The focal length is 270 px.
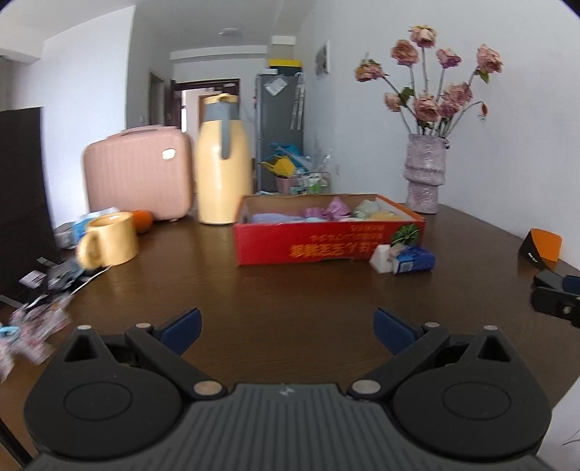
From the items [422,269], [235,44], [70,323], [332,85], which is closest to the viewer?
[70,323]

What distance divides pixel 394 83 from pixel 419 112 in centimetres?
79.7

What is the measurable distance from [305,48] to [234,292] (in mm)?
3242

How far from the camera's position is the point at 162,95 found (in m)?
3.40

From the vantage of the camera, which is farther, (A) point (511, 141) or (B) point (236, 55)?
(B) point (236, 55)

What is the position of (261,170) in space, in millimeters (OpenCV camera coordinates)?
(-321, -871, 3160)

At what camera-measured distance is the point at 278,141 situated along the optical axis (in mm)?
3046

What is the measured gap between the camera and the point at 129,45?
1.89 metres

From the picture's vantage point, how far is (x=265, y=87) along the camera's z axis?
2765 millimetres

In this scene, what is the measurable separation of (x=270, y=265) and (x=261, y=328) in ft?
0.50

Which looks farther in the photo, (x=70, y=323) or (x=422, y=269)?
(x=422, y=269)

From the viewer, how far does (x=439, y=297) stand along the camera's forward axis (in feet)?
1.07

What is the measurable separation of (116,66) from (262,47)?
102.67 inches

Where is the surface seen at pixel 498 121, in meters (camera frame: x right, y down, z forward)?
(0.634, -0.365, 0.572)

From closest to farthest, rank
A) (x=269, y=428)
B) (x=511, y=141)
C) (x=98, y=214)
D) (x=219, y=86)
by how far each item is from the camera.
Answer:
(x=269, y=428) → (x=98, y=214) → (x=511, y=141) → (x=219, y=86)

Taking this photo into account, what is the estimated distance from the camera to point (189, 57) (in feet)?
11.53

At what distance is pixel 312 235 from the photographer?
0.41m

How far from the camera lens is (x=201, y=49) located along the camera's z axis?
3.49 metres

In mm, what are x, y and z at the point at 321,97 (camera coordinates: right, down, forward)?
(308, -1360, 2270)

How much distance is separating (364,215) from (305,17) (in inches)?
126.68

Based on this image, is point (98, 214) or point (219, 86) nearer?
point (98, 214)

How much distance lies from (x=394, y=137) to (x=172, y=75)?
167.58 inches

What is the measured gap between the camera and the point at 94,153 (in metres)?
0.52
